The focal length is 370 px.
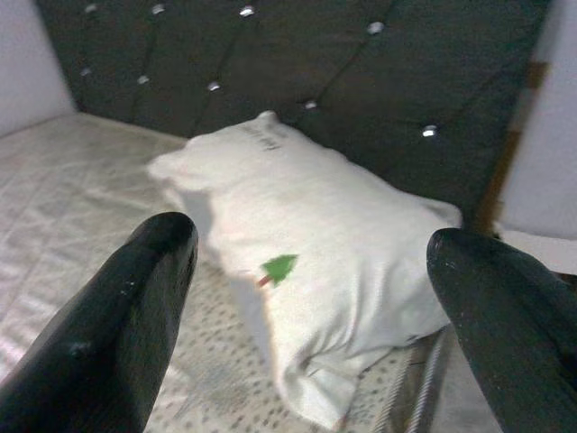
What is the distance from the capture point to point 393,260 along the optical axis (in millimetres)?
464

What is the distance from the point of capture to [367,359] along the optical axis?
0.468m

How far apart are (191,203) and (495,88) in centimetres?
56.8

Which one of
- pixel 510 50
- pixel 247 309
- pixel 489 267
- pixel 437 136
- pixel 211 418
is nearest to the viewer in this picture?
pixel 489 267

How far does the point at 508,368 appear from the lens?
0.070 m

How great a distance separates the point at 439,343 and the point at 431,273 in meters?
0.543

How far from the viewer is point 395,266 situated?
1.514 feet

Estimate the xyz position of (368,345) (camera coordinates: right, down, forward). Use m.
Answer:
(0.098, 0.161, 0.457)

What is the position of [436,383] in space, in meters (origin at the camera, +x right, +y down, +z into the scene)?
(0.224, 0.254, 0.556)

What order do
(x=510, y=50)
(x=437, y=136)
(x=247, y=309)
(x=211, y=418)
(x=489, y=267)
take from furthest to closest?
(x=437, y=136) → (x=510, y=50) → (x=247, y=309) → (x=211, y=418) → (x=489, y=267)

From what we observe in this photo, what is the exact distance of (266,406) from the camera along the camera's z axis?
44.1 centimetres

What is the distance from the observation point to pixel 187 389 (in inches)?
18.14

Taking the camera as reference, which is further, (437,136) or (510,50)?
(437,136)

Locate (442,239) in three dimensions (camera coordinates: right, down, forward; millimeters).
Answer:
(39, 6, 94)

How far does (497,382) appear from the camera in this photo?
0.243 feet

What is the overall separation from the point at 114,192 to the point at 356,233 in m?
0.627

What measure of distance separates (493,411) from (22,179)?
111.7cm

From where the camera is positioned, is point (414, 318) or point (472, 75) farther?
point (472, 75)

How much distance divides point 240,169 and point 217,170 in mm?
47

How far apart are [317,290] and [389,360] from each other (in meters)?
0.149

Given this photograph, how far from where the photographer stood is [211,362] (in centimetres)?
49.1

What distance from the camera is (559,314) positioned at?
6.0 cm

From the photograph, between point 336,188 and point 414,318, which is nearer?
point 414,318
